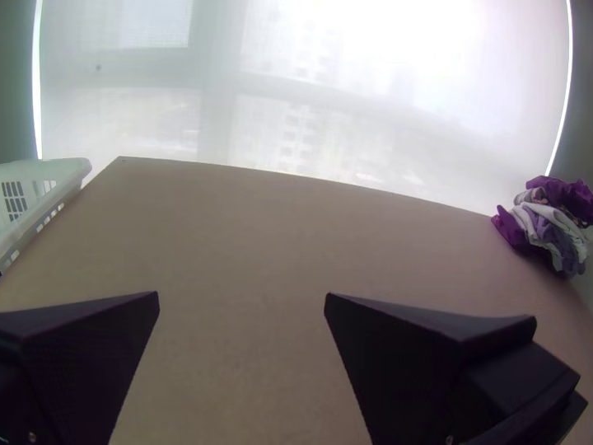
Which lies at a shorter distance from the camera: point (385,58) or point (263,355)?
Point (263,355) sits closer.
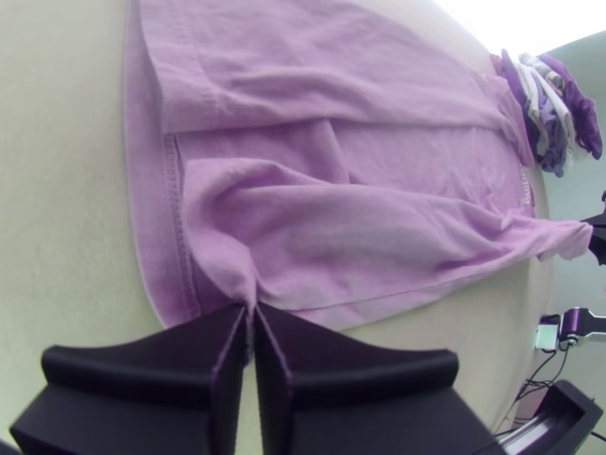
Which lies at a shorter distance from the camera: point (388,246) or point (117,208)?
Point (117,208) sits closer.
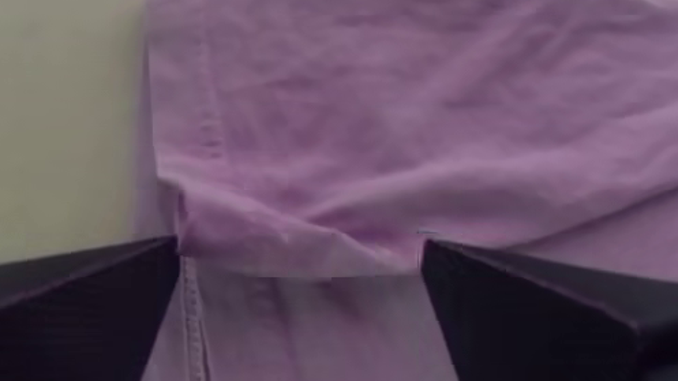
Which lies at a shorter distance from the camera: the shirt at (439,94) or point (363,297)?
Point (363,297) sits closer.
